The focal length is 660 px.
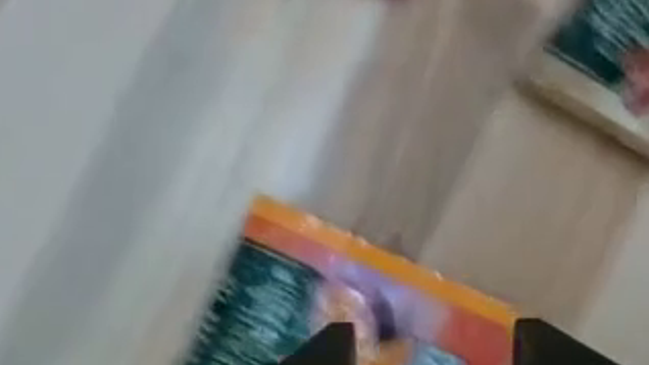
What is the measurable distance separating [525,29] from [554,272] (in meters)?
0.064

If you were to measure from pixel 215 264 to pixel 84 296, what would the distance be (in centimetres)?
3.5

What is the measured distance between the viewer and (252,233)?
17.3 cm

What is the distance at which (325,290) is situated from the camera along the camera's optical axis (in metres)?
0.170

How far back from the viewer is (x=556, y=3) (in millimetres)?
175

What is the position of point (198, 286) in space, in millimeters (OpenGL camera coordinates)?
(-32, -27, -173)

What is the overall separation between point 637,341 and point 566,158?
0.166 ft

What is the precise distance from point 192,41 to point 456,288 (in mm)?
95

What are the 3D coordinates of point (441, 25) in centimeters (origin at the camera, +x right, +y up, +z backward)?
(3.1, 4.1, -17.7)

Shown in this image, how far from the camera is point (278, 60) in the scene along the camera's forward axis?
0.180 meters

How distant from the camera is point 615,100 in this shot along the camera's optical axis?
0.167 meters

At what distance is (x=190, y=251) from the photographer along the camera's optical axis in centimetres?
17.5

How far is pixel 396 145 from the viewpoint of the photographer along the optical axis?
0.174 m

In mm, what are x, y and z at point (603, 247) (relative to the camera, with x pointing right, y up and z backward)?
(72, -17, -164)

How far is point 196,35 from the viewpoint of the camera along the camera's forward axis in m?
0.183

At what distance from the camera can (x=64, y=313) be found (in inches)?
6.92

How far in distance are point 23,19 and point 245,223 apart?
0.082 m
